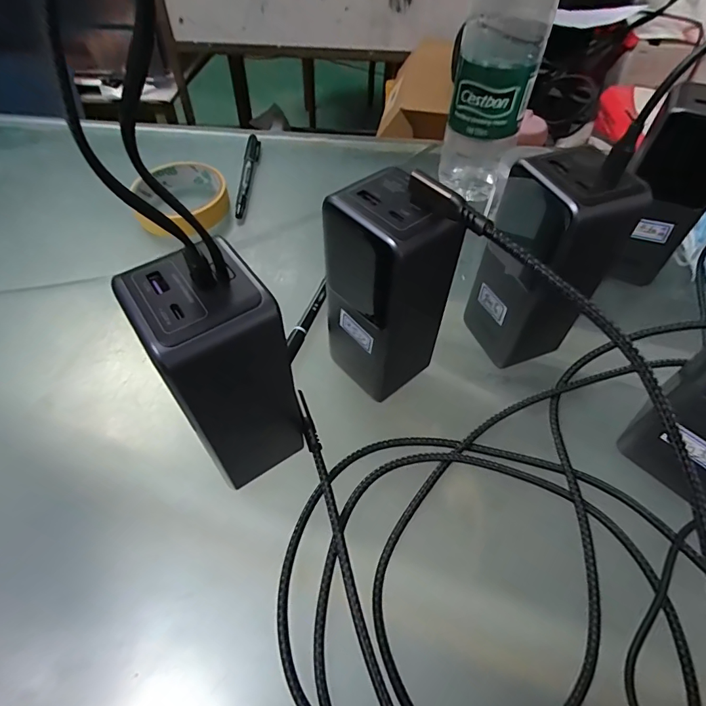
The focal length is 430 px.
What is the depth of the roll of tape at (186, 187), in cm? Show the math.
Edges: (132, 190), (228, 191)
Physical size across the line of sight: about 8.8 cm
Size in the image = sqrt((228 - 132)^2 + (191 - 190)^2) = 96 px
Distance = focal length * physical size / size in the image = 430 * 8.8 / 96 = 39.4 cm
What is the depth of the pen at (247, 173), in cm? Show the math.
Edges: (256, 135), (238, 222)
Physical size across the line of sight: about 8.9 cm
Size in the image = sqrt((256 - 238)^2 + (222 - 135)^2) = 89 px
Distance = focal length * physical size / size in the image = 430 * 8.9 / 89 = 43.0 cm
